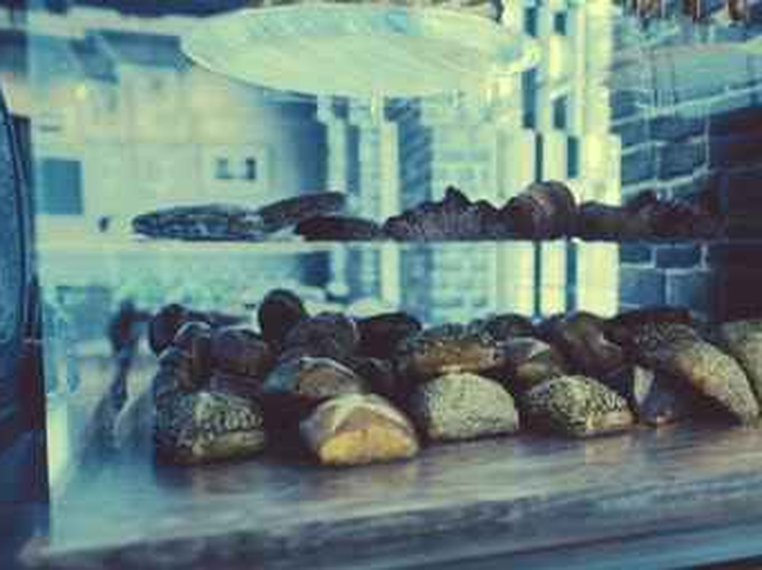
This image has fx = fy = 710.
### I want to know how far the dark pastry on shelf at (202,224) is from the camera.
633 millimeters.

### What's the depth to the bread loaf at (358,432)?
539 millimeters.

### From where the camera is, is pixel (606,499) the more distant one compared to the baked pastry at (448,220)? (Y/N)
N.

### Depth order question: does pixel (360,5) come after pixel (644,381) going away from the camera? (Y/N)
N.

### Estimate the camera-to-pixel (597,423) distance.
610 millimeters.

